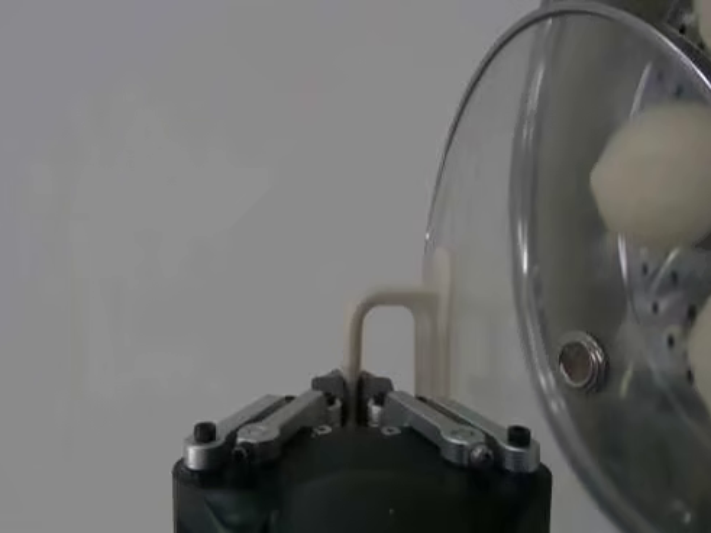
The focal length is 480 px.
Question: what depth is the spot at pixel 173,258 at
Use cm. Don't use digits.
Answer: Forty-nine centimetres.

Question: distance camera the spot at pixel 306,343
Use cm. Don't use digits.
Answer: Forty-eight centimetres.

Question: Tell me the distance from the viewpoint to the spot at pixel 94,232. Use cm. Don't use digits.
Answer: Fifty centimetres.

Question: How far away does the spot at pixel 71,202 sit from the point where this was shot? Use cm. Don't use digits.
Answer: Fifty centimetres.

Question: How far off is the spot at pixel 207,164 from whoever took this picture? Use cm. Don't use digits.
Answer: Forty-eight centimetres.

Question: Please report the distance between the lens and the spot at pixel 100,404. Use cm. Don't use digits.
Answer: Fifty centimetres.

